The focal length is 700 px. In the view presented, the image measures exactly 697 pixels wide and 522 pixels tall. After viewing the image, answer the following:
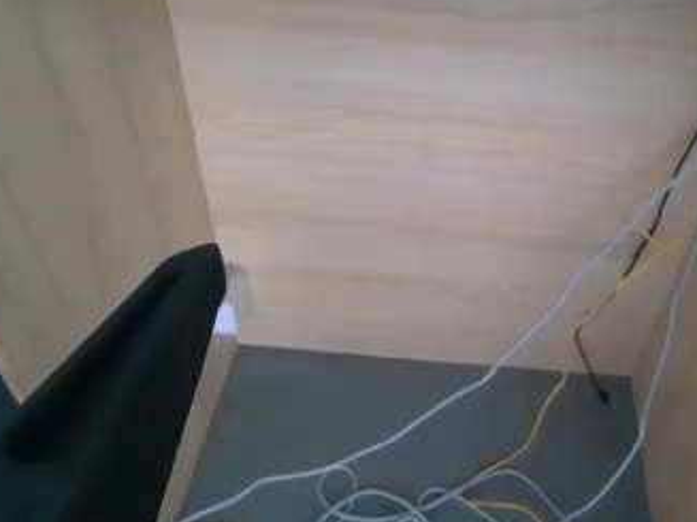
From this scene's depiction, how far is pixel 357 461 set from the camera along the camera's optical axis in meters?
1.143

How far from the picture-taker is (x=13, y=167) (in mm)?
643

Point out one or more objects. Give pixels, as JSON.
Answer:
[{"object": "cables", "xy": [467, 516]}]

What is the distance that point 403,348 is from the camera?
125.9cm

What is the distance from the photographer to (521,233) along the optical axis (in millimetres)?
1049

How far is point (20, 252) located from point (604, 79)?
2.172 ft

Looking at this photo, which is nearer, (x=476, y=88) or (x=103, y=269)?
(x=103, y=269)

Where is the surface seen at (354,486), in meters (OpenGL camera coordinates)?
(0.014, -0.354, -1.114)

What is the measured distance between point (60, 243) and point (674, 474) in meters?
0.849

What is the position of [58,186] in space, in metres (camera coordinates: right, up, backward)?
(-0.257, 0.065, -0.703)

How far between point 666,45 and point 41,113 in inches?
26.25

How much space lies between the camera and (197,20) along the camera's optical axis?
90.2 cm

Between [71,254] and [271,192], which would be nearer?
[71,254]

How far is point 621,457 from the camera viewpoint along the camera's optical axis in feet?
3.674

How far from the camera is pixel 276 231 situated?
1.112 m

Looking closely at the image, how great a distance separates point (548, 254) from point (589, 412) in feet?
1.003

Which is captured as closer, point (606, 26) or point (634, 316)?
point (606, 26)

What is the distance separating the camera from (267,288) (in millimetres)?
1202
